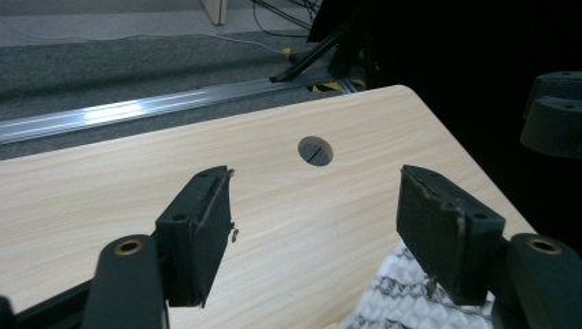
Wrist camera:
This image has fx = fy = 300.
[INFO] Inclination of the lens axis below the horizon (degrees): 54
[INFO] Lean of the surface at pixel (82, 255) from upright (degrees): 90
